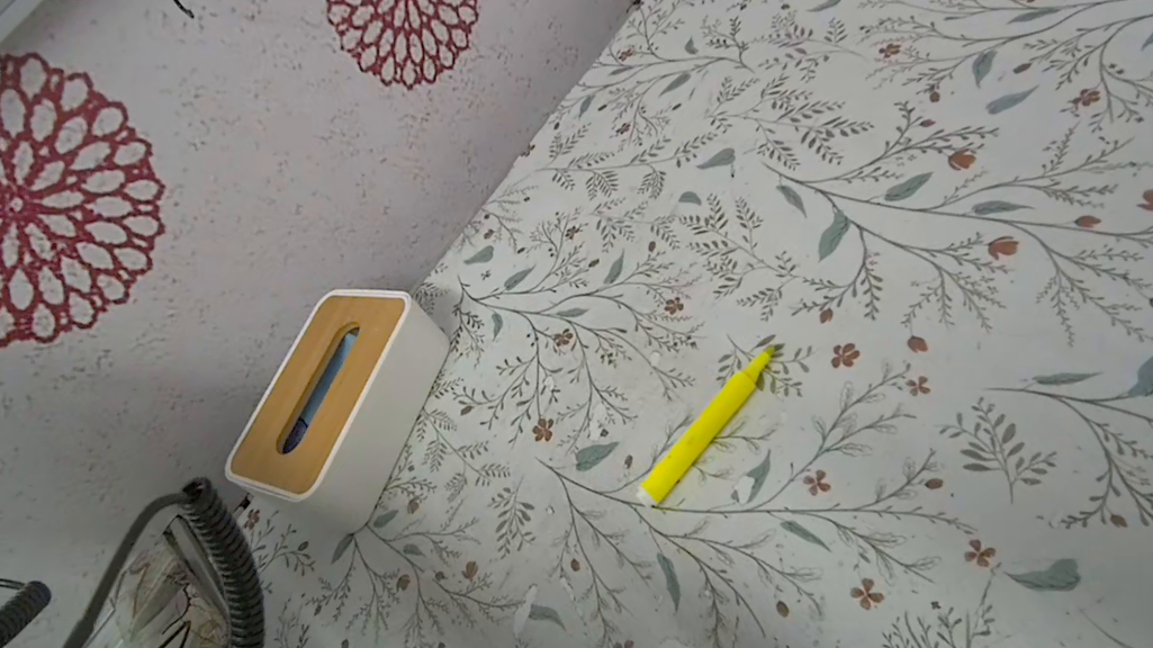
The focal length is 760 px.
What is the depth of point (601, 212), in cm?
64.2
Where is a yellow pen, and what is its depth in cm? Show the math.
Location: (744, 380)
Endpoints: (646, 497), (774, 347)
Span in the image = sqrt((774 - 646)**2 + (497 - 347)**2) = 197 px
Actual span ~ 12.0 cm
Distance = focal length * actual span / span in the image = 760 * 12.0 / 197 = 46.3 cm
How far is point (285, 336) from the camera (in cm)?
73.6
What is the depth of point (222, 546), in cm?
20.4
